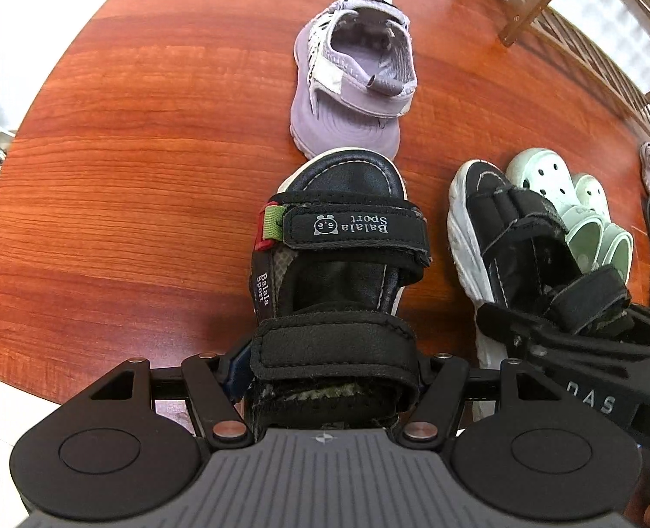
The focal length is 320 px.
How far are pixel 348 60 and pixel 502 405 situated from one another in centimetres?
19.9

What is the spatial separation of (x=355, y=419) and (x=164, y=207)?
0.550 feet

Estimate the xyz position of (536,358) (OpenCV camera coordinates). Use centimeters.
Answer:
(9.3, 4.2, 11.6)

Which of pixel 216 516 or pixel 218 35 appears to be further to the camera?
pixel 218 35

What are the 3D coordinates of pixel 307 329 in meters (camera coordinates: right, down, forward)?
(-0.005, 0.020, 0.099)

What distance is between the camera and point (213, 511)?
3.8cm

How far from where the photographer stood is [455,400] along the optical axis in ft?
0.24

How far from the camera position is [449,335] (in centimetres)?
21.2

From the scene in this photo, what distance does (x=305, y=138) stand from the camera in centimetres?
20.3

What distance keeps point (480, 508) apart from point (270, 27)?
337 mm

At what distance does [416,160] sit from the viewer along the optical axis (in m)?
0.24

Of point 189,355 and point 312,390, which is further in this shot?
point 189,355

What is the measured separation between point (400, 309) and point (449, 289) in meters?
0.04

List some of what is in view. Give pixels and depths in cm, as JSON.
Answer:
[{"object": "black strap sandal", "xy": [342, 236], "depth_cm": 12.7}]

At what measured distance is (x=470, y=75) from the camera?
0.29 meters

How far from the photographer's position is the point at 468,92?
27.9cm

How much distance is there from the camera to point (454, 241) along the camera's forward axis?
18.8cm

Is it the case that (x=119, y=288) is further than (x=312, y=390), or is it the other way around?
(x=119, y=288)
